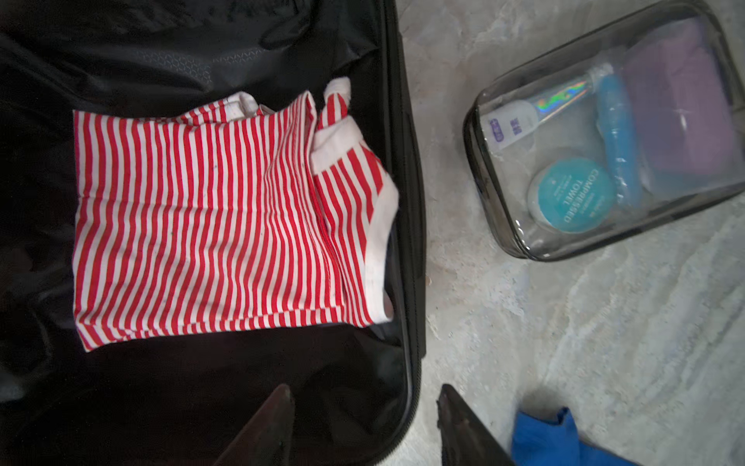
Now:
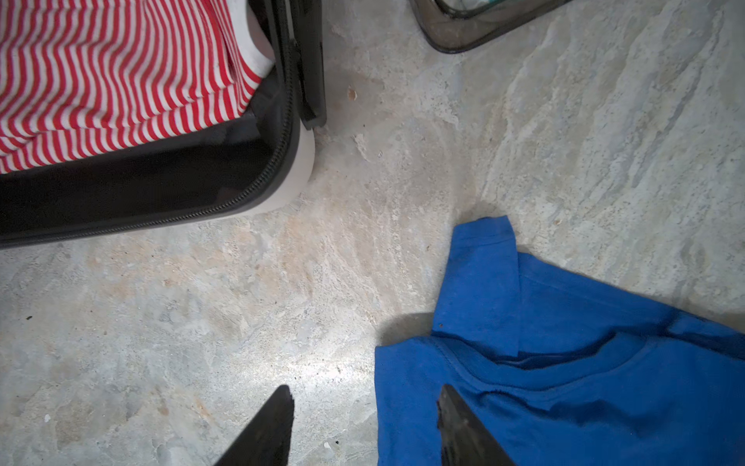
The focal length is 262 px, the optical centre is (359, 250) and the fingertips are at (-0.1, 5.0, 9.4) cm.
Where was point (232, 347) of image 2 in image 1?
out of view
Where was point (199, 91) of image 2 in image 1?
[313, 306]
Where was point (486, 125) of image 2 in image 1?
[549, 320]
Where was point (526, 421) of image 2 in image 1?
out of view
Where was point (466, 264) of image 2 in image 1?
[535, 459]
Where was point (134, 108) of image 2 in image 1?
[250, 308]
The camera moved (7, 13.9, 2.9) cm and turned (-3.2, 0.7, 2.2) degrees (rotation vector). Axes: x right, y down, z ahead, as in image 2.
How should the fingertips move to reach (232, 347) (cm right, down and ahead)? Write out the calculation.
Match in image 1: out of view, so can't triangulate
Depth by eye ≈ 25.8 cm
Right of the camera ≈ -12.4 cm
Down from the camera ≈ 8.9 cm
Offset = (right, down, depth) - fingertips = (-12.4, 8.9, 25.8) - (-0.1, 5.0, 9.4) = (-12.3, 3.9, 16.4) cm
Between the fingers? no
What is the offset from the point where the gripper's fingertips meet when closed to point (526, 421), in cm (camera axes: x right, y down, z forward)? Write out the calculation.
Match in image 1: out of view, so can't triangulate
Depth by eye ≈ 21.3 cm
Right of the camera ≈ 13.7 cm
Down from the camera ≈ 13.0 cm
Offset = (right, down, depth) - fingertips = (13.7, 13.0, 21.3) - (-0.1, 5.0, 9.4) = (13.8, 8.0, 11.9) cm
Between the fingers? no
